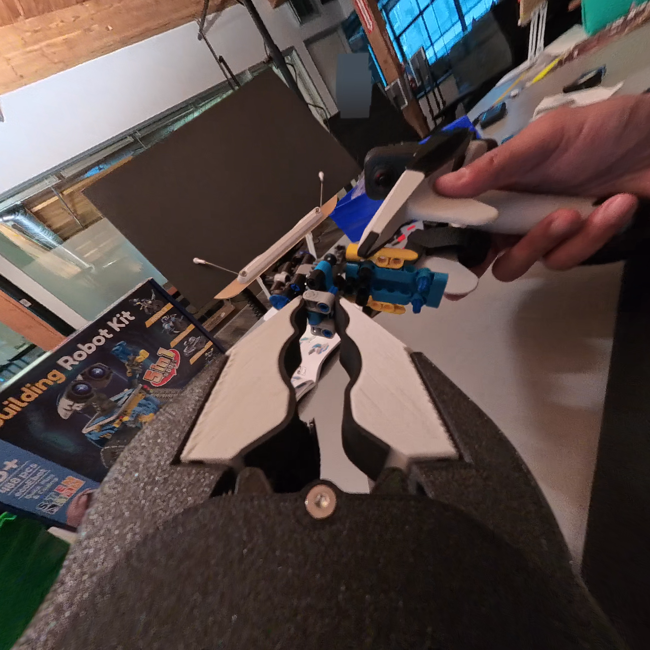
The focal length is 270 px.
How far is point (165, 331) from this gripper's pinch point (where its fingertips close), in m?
0.376

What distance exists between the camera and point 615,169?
156 mm

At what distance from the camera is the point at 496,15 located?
7.466ft

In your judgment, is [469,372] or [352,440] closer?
[352,440]

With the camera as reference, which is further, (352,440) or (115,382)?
(115,382)

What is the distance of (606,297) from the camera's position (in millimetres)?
208

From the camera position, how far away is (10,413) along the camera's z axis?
33.6 centimetres

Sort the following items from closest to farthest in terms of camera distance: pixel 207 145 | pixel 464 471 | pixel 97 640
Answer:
pixel 97 640 < pixel 464 471 < pixel 207 145

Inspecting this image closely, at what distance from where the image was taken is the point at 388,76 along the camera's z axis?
11.469 ft

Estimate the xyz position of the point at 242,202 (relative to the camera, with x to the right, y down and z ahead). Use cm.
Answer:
(-15.8, -23.4, 52.0)

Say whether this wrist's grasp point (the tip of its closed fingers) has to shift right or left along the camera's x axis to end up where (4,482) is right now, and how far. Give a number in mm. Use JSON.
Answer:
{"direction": "left", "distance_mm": 398}

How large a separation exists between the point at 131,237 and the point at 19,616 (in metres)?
0.501

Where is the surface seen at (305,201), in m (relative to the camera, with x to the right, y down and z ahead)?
(-0.039, -0.247, 0.543)

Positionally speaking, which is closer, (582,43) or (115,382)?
(115,382)

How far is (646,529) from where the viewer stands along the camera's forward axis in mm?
107

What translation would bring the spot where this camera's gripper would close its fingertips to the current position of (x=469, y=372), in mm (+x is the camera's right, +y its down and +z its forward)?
(121, 55, 77)

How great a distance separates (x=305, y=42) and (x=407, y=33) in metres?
1.671

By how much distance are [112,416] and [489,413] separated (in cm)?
48.1

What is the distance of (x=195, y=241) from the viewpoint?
1.633 ft

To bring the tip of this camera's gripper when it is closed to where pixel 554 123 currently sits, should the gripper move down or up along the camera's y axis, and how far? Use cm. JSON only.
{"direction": "up", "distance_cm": 9.8}

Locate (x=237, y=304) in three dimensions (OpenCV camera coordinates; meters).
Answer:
(-1.319, -0.309, 4.111)

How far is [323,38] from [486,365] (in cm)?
623.9

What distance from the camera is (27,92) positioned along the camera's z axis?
2.667m

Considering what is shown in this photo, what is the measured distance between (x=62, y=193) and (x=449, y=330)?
450.9 centimetres

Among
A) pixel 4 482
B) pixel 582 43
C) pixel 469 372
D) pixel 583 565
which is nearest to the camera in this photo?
pixel 583 565

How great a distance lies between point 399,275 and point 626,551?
0.477 ft

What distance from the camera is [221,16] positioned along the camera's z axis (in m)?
3.544
